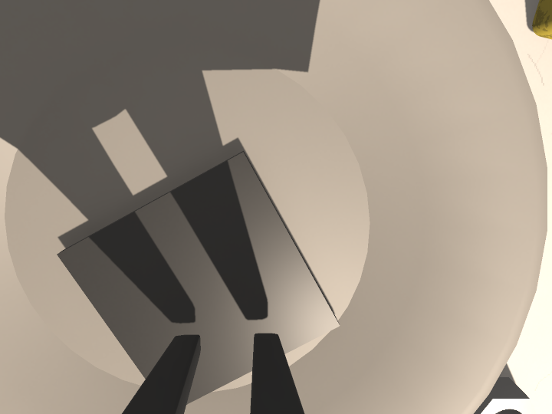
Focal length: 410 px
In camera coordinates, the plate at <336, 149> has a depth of 11 cm.
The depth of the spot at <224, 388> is 12 cm.
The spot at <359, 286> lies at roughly 11 cm from the camera.
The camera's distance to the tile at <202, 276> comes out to 11 cm.
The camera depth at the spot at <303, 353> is 12 cm.
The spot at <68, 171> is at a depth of 10 cm.
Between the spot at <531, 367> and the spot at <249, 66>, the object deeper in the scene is the spot at <531, 367>.
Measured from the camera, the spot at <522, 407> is 12 cm away.
